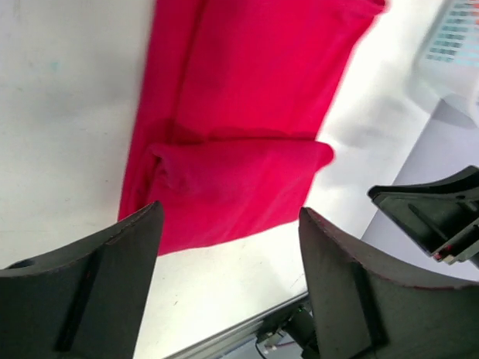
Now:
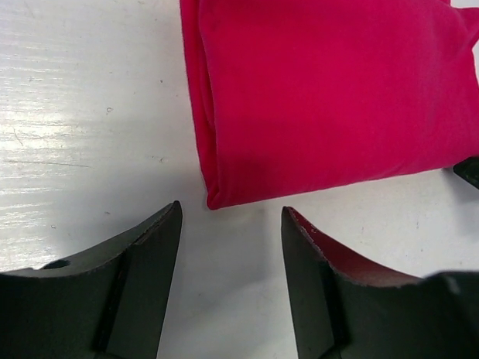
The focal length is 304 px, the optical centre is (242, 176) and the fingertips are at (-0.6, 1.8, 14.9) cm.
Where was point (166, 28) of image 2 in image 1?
[115, 143]
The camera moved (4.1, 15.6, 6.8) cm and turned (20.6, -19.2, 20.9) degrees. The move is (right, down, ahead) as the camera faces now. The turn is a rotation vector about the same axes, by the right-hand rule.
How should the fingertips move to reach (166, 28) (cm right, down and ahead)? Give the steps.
In image 1: (115, 143)
Lens distortion: small
With the camera's turn undone = (115, 143) rotated by (-20.6, 19.2, -20.9) degrees = (236, 279)
Shift in y = 279 - 28 = 251 px
Pixels from centre = 279 - 176 = 103 px
Depth = (focal length × move down - pixels from centre × move ahead) / shift = (304 × 15.6 - 103 × 6.8) / 251 = (4742.4 - 700.4) / 251 = 4042 / 251 = 16.1 cm
Right of the camera = (x - centre x) × depth / focal length = (166 - 242) × 16.1 / 304 = -4.0 cm
Down from the camera = (y - centre y) × depth / focal length = (28 - 176) × 16.1 / 304 = -7.8 cm
From the fingertips = (right, down, depth) - fingertips = (-4.0, -7.8, 16.1) - (-0.6, 1.8, 14.9) = (-3.4, -9.6, 1.2) cm
Between the fingers? no
